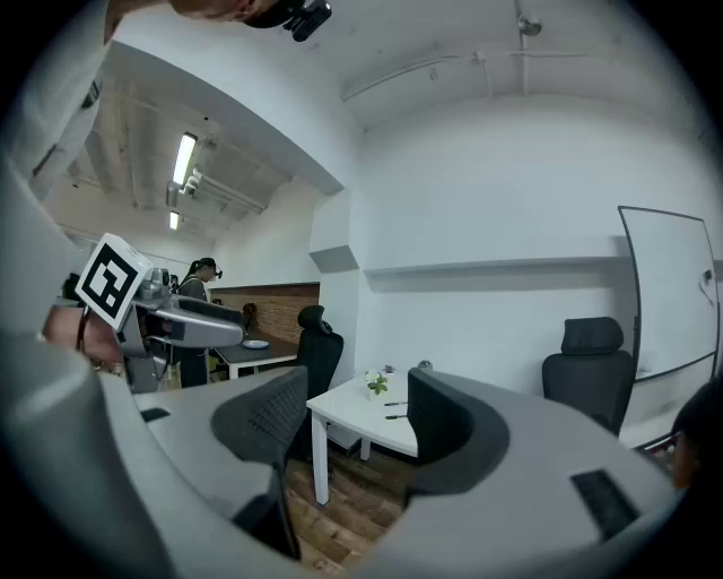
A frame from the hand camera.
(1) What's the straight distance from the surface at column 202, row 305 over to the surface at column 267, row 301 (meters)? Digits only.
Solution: 2.378
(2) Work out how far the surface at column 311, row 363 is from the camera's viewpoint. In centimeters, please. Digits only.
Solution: 110.2
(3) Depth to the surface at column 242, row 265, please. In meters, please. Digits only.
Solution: 2.692
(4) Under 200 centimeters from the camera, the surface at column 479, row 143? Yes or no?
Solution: Yes
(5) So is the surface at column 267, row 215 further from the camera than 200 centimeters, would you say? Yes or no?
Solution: Yes
